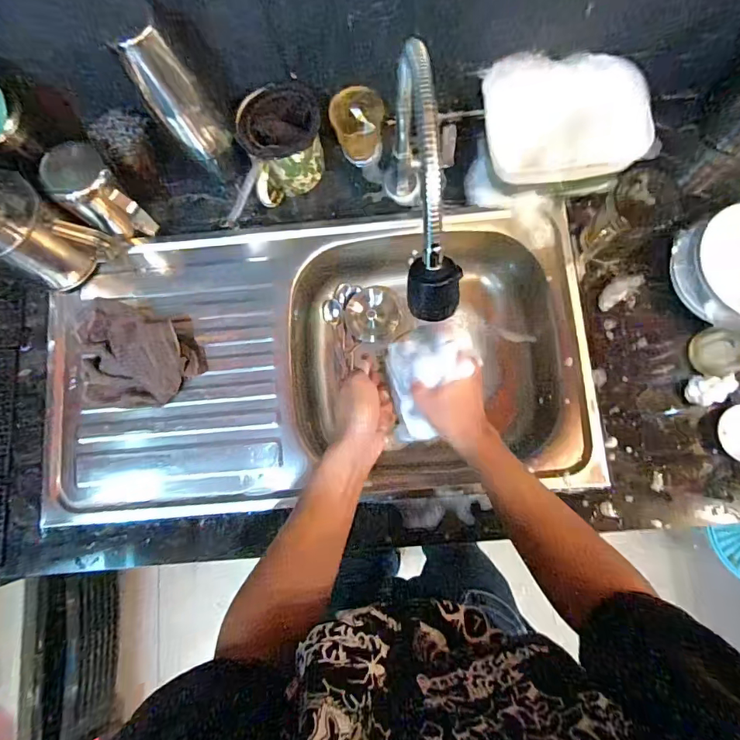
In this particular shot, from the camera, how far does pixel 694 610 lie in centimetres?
133.9

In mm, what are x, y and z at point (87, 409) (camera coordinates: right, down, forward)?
(-385, 53, 617)

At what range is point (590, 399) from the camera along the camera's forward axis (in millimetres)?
597

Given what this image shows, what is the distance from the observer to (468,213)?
0.652 metres

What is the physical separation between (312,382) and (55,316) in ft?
1.274

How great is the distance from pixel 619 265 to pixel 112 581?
1536 mm

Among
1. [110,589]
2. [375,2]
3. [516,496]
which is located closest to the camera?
[516,496]

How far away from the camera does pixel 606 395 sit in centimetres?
60.0

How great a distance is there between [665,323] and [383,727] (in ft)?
1.884

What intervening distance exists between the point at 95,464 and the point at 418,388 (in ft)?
1.519

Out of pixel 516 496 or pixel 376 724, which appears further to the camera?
pixel 516 496

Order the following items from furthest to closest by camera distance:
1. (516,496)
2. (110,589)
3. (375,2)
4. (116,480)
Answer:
(110,589) → (116,480) → (375,2) → (516,496)

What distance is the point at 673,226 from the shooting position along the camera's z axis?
0.580 meters

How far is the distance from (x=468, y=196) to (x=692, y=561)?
51.06 inches

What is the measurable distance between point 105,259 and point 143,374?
0.651ft

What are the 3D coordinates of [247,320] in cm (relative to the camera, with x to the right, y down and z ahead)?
(-17.6, -7.1, 65.3)

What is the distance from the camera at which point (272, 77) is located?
57.2 cm

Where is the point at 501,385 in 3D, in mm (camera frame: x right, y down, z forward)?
(215, 26, 742)

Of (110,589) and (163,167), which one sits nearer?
(163,167)

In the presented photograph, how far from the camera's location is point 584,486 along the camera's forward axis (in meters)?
0.577

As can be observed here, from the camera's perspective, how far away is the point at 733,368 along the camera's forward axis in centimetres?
55.7

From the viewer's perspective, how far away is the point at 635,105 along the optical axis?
1.831 feet
